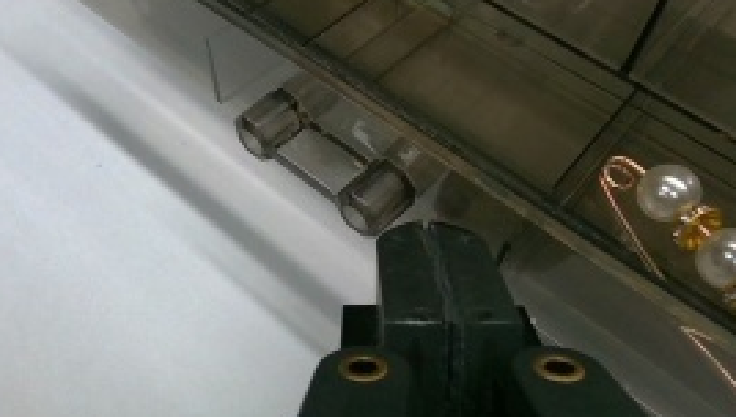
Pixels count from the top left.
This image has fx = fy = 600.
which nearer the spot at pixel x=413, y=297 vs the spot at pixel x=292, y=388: spot at pixel x=413, y=297
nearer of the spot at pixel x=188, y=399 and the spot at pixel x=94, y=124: spot at pixel x=188, y=399
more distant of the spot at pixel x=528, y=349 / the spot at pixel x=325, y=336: spot at pixel x=325, y=336
